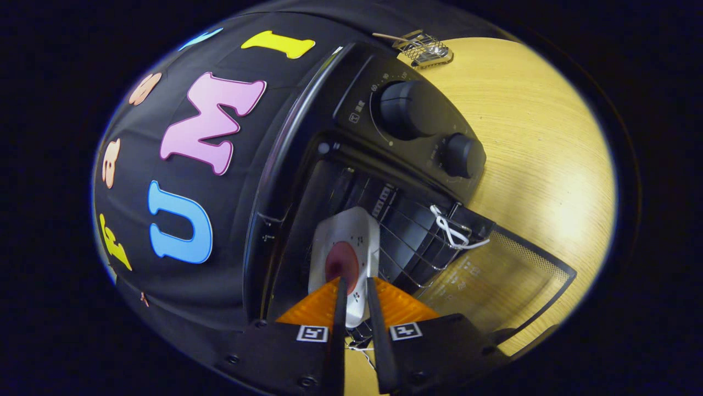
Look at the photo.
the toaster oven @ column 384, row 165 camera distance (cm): 9.6
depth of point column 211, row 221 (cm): 45.5
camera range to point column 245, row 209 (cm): 50.8
